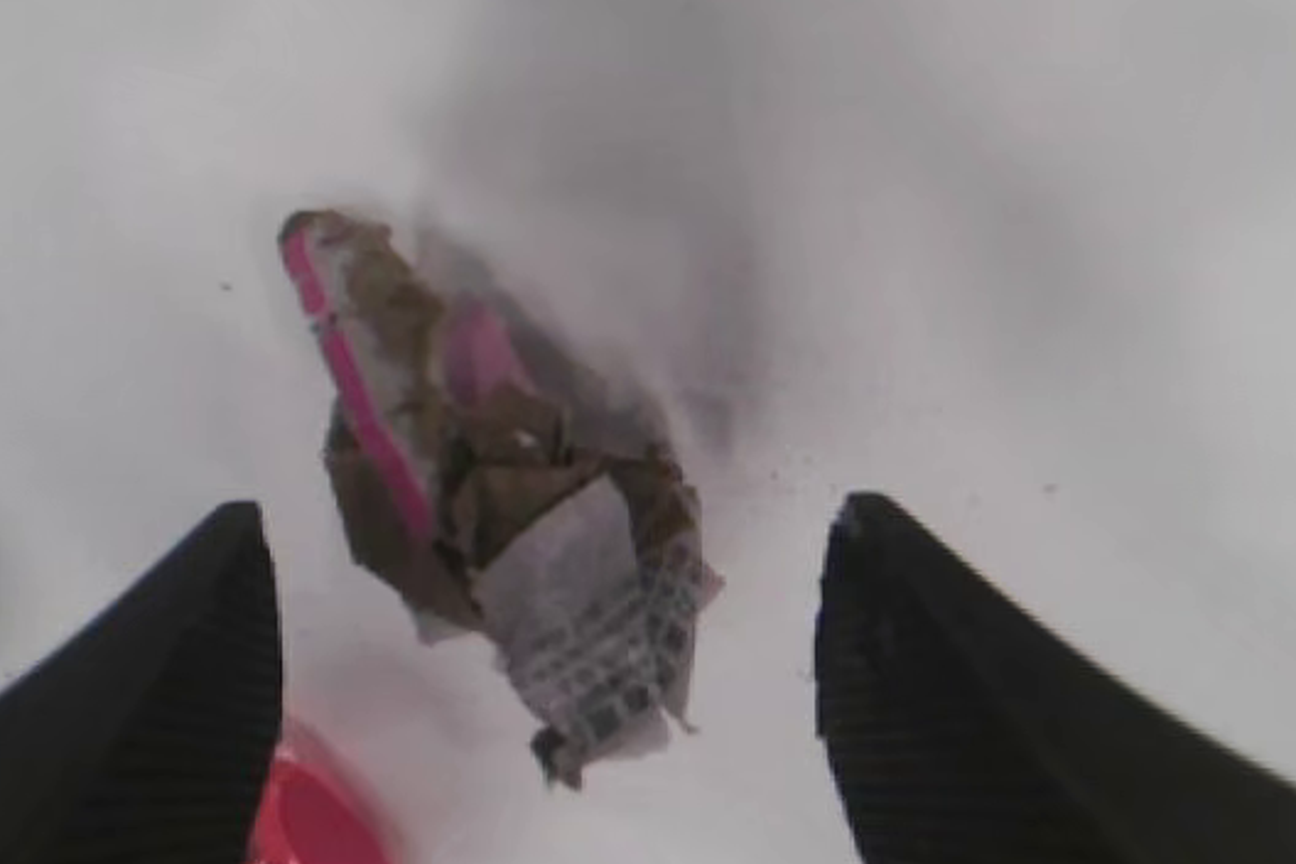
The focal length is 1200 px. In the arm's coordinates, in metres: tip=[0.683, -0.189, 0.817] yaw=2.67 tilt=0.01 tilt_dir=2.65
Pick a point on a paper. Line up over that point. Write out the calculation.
Paper: pixel (501, 501)
Where the gripper would land: (542, 533)
Gap right in the image ≈ -0.005 m
Gap up in the image ≈ 0.004 m
Image right, in the arm's axes = (cos(yaw), sin(yaw)) = (cos(2.67), sin(2.67)) = (-0.891, 0.454)
Image up, in the arm's axes = (-sin(yaw), cos(yaw)) = (-0.454, -0.891)
Move = gap right × image right + gap up × image up = -0.005 × (-0.891, 0.454) + 0.004 × (-0.454, -0.891) = (0.003, -0.006) m
New position = tip + move = (0.683, -0.189) + (0.003, -0.006) = (0.686, -0.195) m
Length of the move = √(0.003² + (-0.006)²) = 0.007 m
Lined up before the move (within 0.02 m)? 0.007 < 0.02, so yes
